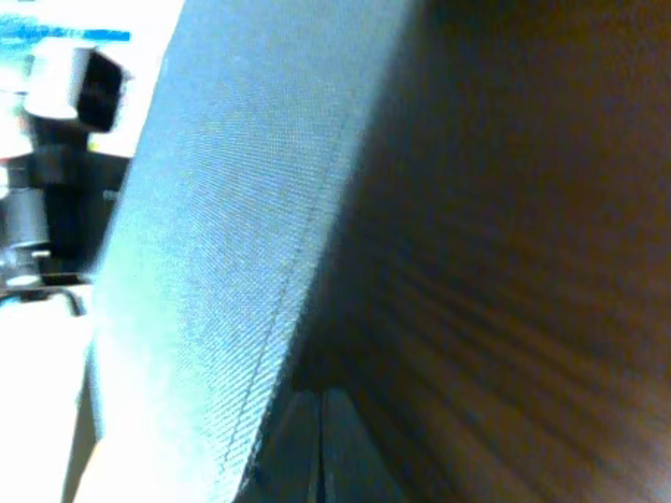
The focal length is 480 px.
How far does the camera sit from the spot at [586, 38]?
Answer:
Roughly 11.9 cm.
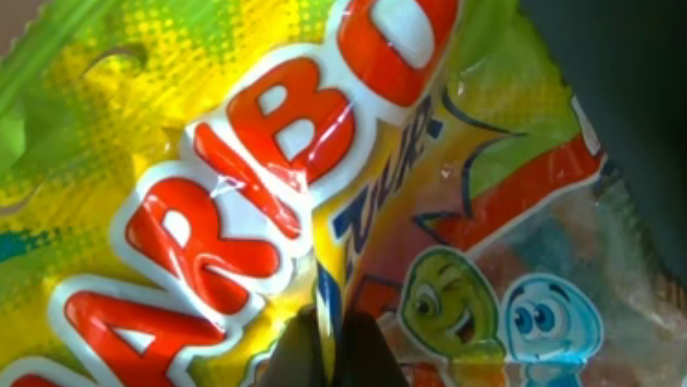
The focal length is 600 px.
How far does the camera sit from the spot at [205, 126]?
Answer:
Roughly 8.8 cm.
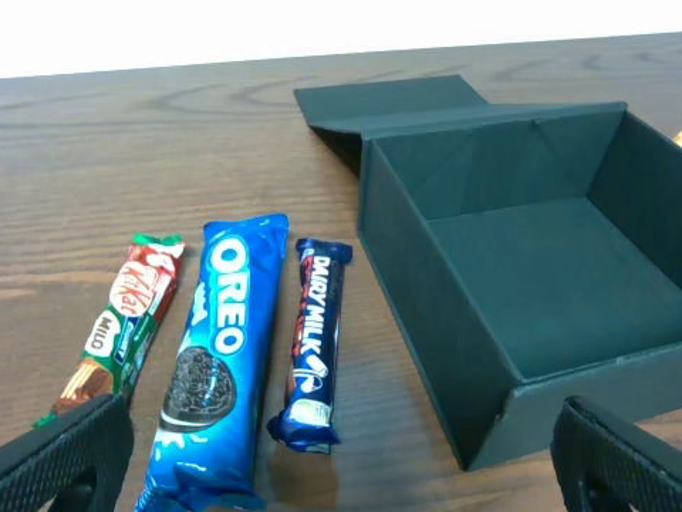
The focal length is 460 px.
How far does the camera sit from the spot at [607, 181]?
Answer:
Roughly 35.3 cm.
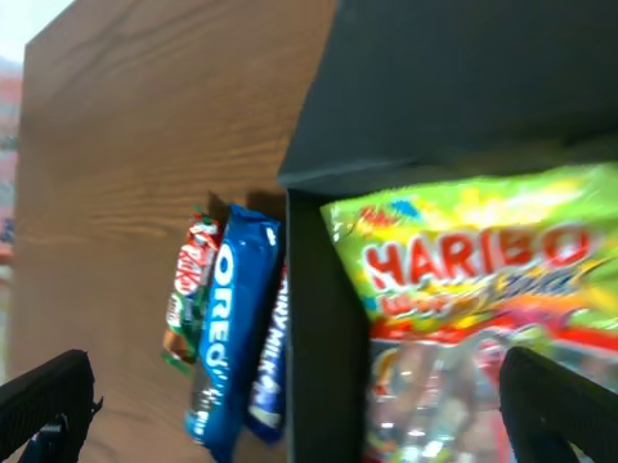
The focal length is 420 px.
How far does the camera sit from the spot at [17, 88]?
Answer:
Roughly 89.7 cm.
